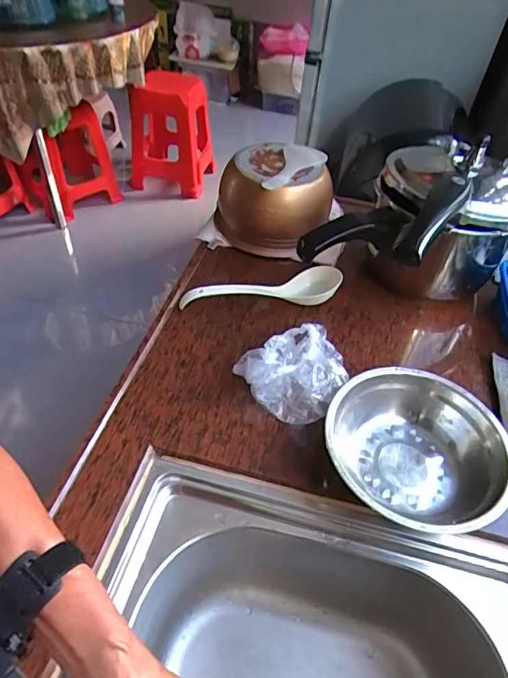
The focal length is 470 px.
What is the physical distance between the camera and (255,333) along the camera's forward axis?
0.64m

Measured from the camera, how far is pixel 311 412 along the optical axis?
555 mm

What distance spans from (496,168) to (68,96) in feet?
5.55

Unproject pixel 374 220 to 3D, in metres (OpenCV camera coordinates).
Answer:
(0.158, -0.156, 0.614)

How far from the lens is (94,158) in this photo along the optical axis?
238.1 cm

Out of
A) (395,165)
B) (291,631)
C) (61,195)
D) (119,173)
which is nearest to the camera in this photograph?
(291,631)

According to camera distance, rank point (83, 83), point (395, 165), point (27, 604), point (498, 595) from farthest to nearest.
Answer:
point (83, 83)
point (395, 165)
point (498, 595)
point (27, 604)

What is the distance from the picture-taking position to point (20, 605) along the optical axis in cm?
30.0

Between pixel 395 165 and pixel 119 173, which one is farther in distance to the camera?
pixel 119 173

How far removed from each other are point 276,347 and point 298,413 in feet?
0.27

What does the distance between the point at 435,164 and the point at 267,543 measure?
22.45 inches

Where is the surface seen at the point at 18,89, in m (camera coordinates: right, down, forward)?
(-0.849, -0.901, 1.684)

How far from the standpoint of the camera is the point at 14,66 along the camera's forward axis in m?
1.64

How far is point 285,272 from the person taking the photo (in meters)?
0.76

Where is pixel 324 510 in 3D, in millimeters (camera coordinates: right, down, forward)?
(74, 179, 488)

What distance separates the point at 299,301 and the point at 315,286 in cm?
3.2

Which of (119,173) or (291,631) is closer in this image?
(291,631)

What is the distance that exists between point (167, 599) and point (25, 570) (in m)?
0.27

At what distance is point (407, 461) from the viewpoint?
0.52 meters

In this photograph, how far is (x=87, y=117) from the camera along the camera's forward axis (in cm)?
218.4

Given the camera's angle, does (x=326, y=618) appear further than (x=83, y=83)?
No

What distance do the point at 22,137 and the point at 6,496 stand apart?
6.240 feet

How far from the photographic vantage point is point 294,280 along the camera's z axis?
0.67m
